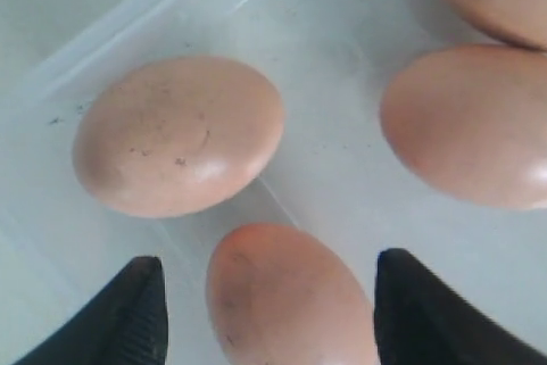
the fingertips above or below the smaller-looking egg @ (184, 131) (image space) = Below
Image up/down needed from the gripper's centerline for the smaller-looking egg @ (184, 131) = Up
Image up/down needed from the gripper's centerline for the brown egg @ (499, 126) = Up
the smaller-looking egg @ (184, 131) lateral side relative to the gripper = Left
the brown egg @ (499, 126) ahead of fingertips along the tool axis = 26 mm
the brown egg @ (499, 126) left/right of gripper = Right
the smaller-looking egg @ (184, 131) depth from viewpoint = 137 mm
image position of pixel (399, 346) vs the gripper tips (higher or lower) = Lower
